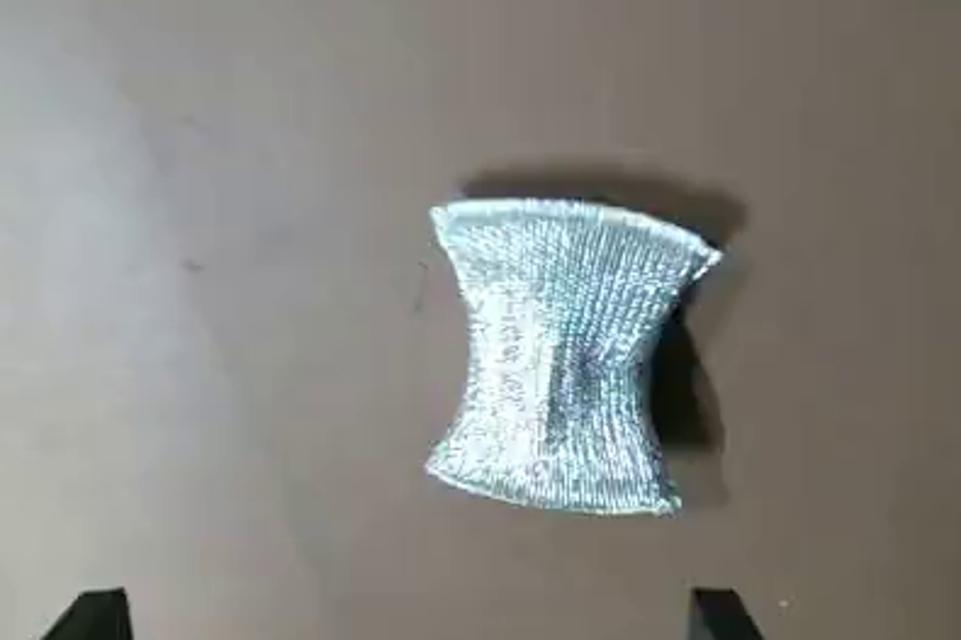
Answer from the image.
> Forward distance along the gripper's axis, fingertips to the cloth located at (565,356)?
18.2cm or so.
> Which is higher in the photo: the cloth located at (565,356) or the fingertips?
In the photo, the cloth located at (565,356) appears higher than the fingertips.
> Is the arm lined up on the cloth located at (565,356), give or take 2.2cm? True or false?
false
